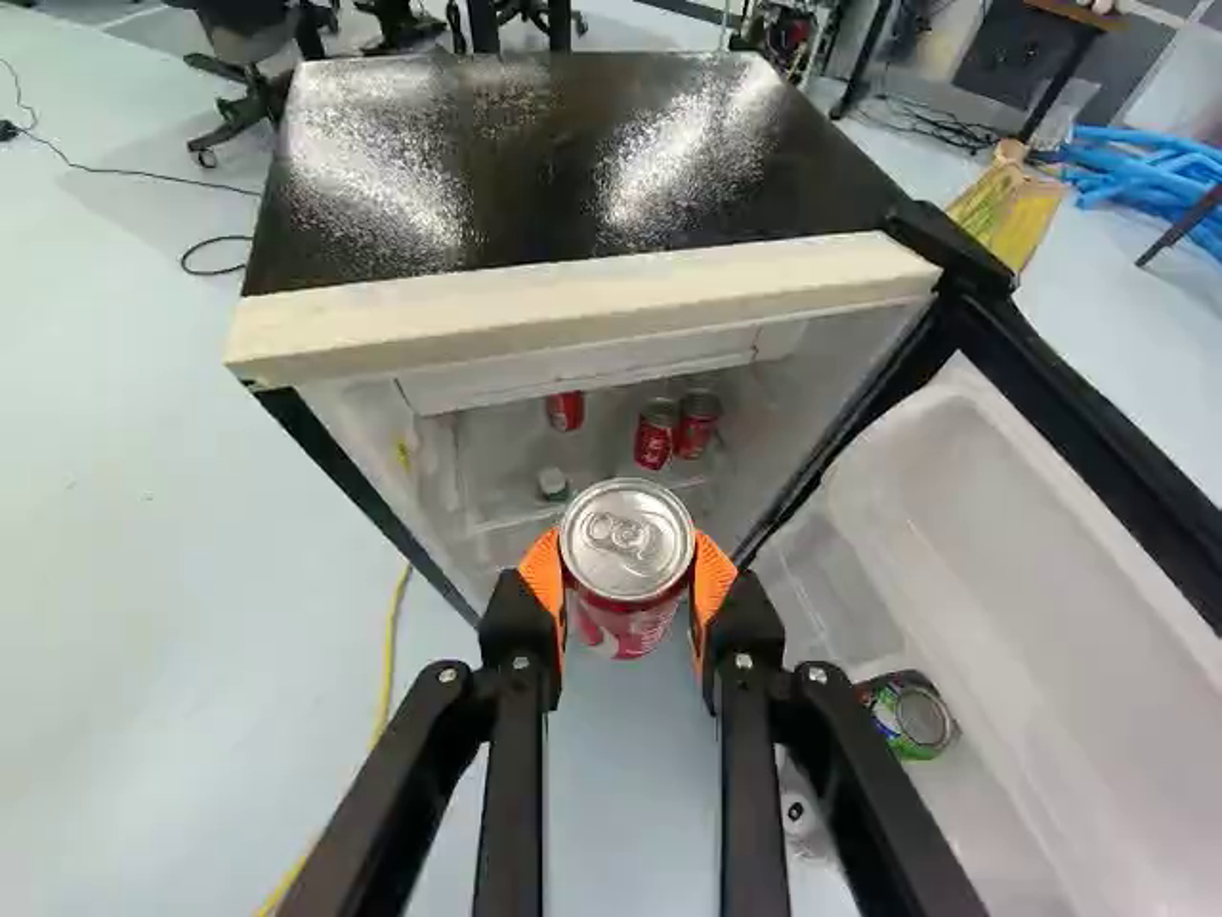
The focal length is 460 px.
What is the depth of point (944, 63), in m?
2.44
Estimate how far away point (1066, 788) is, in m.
0.30
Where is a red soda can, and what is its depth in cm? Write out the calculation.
Pixel: (701, 405)
Edge pixels: (694, 458), (703, 390)
Apparent size = √((703 - 694)² + (458 - 390)²) = 69 px
Physical size ≈ 10.1 cm
Depth = focal length · physical size / apparent size = 460 · 10.1 / 69 = 67.3 cm
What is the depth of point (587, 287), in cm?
27.2
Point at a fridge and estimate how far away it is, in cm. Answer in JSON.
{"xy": [944, 511], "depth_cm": 35.8}
